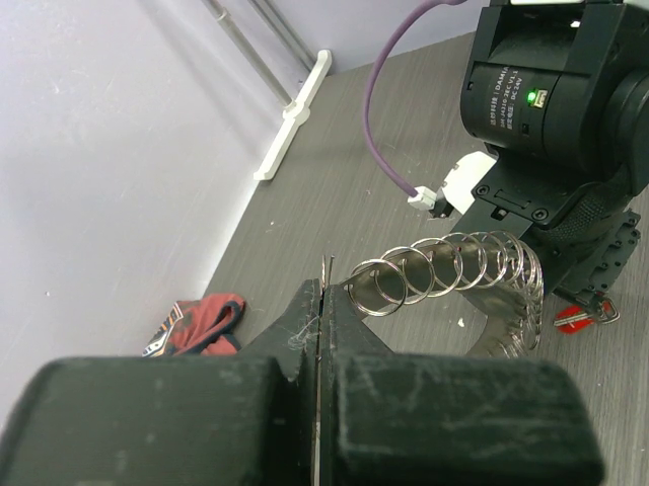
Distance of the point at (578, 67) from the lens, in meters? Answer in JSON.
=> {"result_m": 0.157}
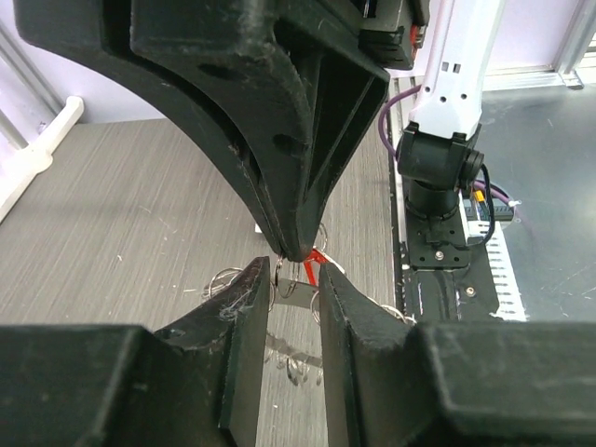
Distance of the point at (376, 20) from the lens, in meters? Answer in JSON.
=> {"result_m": 0.089}
